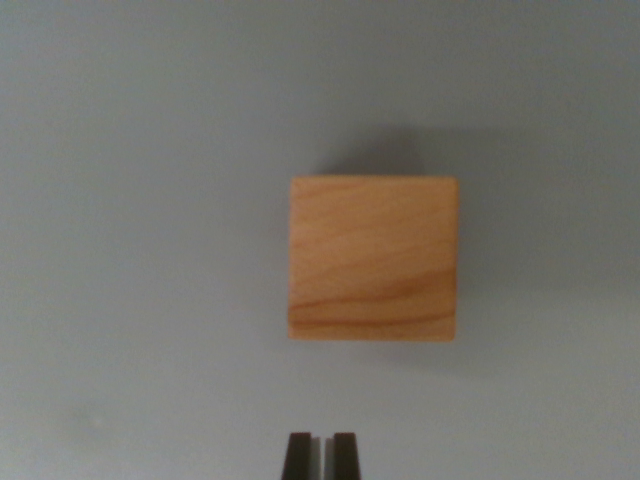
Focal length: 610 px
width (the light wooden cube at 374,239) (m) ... 0.044
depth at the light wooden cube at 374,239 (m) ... 0.160
